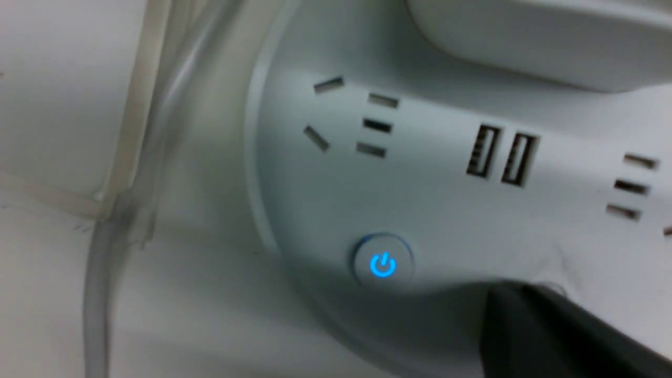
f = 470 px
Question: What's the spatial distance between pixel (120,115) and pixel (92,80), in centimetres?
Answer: 1.1 cm.

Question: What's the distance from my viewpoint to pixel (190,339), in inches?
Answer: 6.7 in.

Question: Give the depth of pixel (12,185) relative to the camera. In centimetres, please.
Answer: 13.5 cm.

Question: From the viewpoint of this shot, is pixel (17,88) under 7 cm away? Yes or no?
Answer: No.

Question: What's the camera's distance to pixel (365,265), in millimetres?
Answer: 136 mm.

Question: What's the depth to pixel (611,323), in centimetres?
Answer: 13.2 cm.

